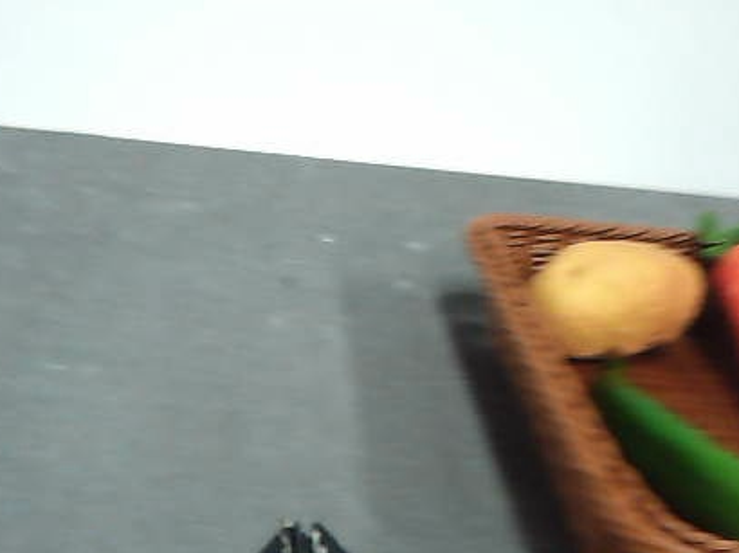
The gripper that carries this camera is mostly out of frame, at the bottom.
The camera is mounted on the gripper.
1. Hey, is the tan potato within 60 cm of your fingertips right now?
yes
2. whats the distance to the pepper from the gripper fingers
23.0 cm
